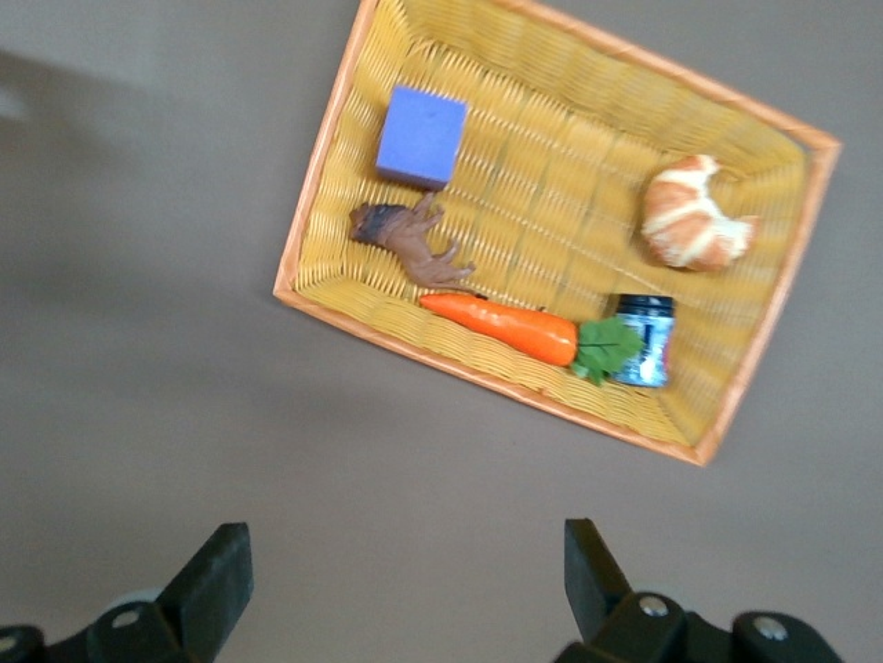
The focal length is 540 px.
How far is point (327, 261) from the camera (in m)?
0.457
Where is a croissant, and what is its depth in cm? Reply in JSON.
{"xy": [687, 231], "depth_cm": 44.1}
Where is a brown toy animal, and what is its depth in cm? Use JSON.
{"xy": [396, 228], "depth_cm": 44.9}
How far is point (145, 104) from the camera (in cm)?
46.4
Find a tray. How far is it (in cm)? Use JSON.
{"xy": [581, 113], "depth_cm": 47.4}
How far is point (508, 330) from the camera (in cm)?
46.7
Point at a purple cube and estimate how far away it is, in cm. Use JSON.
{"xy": [424, 125], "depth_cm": 41.1}
